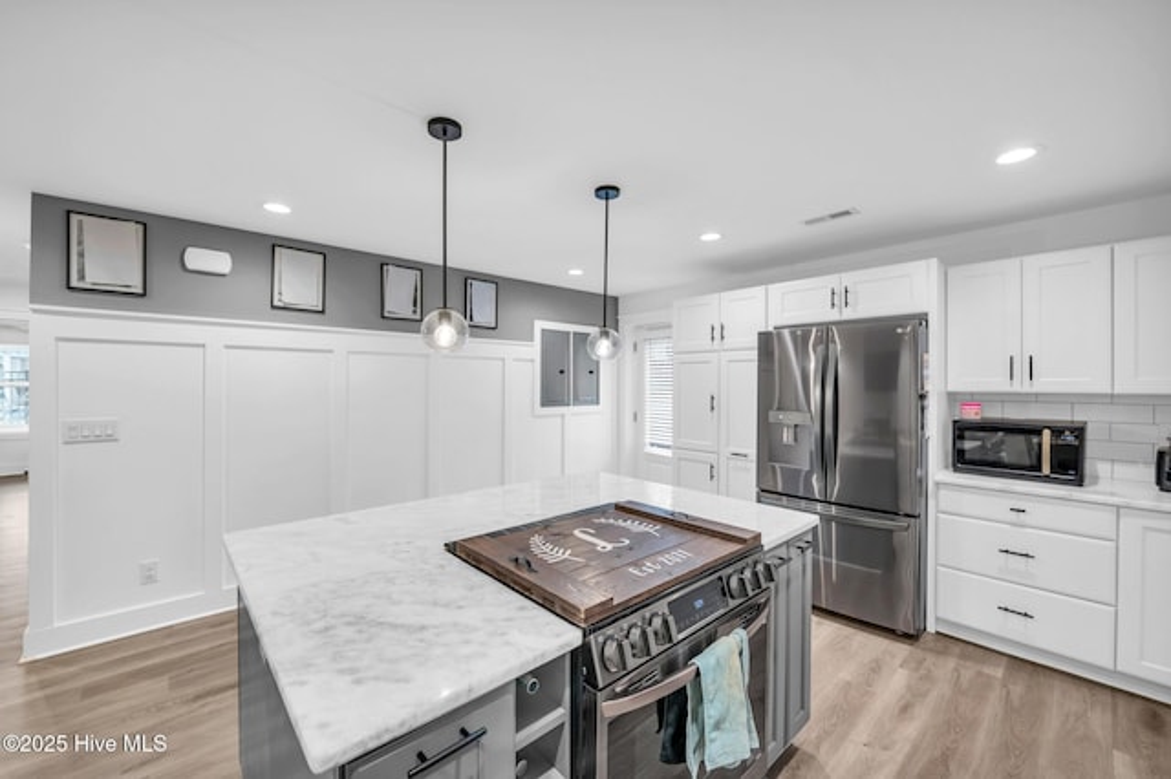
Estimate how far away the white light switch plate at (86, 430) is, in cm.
270.9
